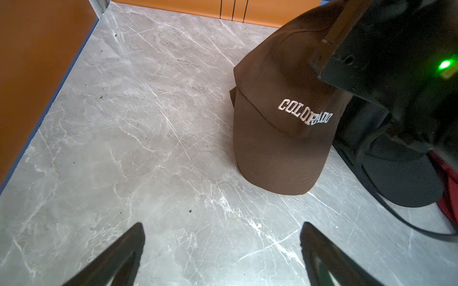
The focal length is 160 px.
To reach the brown COLORADO baseball cap seen at (288,108), the hand has to go right.
For the fingertips to be even with the brown COLORADO baseball cap seen at (288,108), the arm must advance 144 millimetres.
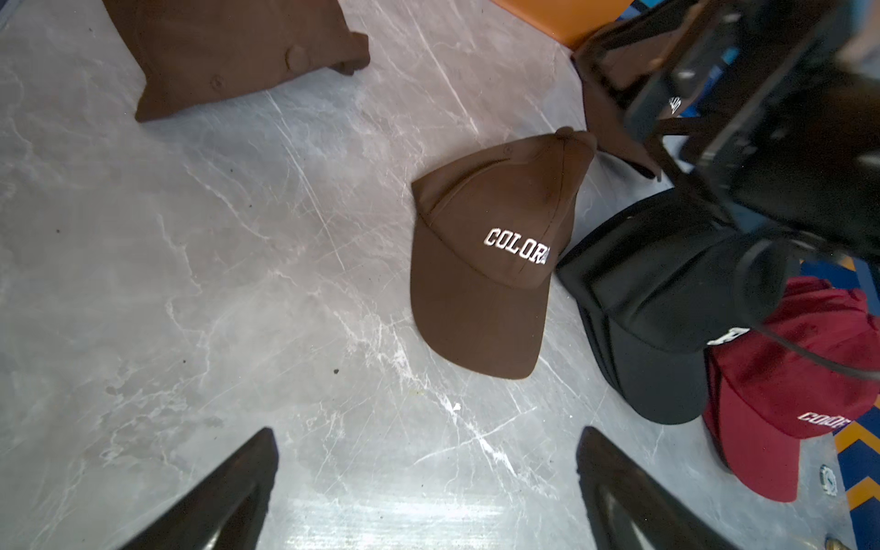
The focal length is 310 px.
To reach the brown COLORADO baseball cap seen at (493,203), the hand has to go right.
For the fingertips to be even with the brown COLORADO baseball cap seen at (493,203), the arm must advance 208 millimetres.
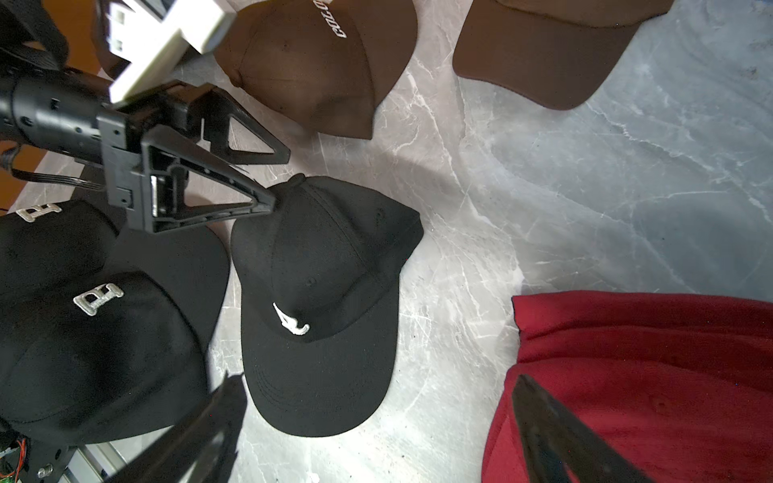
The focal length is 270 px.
To reach the brown cap seen at (318,57), the hand has to go left.
For the fingertips to be even with the brown cap seen at (318,57), the arm must advance 256 millimetres.
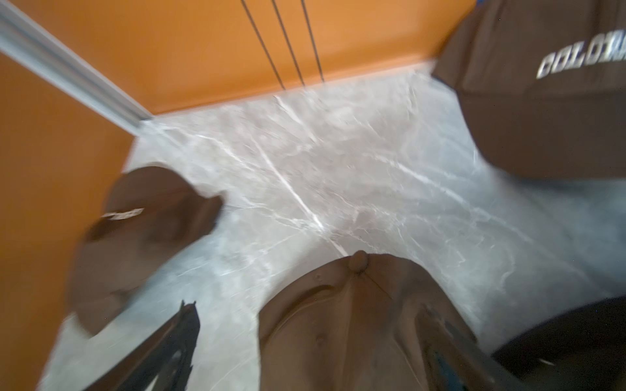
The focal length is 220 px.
To reach the brown COLORADO cap seen at (531,63), the hand has to go right.
For the fingertips to be even with the brown COLORADO cap seen at (531,63), the arm must advance 192 millimetres.
